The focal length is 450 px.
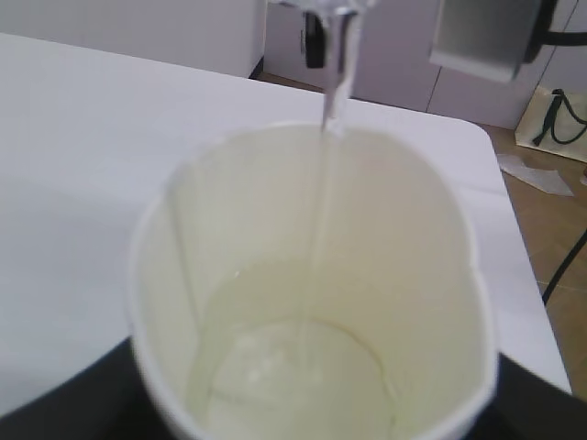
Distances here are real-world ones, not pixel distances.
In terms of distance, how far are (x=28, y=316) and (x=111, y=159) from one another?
0.15 meters

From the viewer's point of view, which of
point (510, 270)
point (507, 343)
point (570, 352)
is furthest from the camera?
point (570, 352)

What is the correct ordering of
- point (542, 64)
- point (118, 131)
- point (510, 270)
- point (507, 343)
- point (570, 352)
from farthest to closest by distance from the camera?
point (542, 64) > point (570, 352) > point (118, 131) > point (510, 270) > point (507, 343)

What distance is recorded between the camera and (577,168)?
192.7 centimetres

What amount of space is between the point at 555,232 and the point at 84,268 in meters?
1.65

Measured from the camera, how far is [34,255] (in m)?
0.28

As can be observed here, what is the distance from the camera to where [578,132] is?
1.96 meters

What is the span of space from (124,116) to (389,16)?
5.566ft

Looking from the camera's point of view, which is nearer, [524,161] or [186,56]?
[186,56]

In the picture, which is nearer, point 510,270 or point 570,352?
point 510,270

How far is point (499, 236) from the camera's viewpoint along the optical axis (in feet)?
1.12

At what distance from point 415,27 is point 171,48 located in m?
1.17

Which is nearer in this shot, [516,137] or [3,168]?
[3,168]

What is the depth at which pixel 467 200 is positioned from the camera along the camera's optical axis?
1.233ft

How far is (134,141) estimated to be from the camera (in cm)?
38.6

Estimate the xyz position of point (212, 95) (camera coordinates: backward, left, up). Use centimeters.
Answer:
(-46.9, 8.4, 11.3)

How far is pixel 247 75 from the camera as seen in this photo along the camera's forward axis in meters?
1.90

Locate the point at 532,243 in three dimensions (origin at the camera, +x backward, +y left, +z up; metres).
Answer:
(-1.511, -0.793, -0.128)

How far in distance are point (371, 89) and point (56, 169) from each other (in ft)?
6.14

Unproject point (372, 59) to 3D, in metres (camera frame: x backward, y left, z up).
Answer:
(-1.982, -0.346, 0.639)

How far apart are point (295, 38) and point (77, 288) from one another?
1936mm

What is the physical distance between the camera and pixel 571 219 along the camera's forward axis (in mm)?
1639

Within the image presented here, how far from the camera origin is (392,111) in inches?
19.22
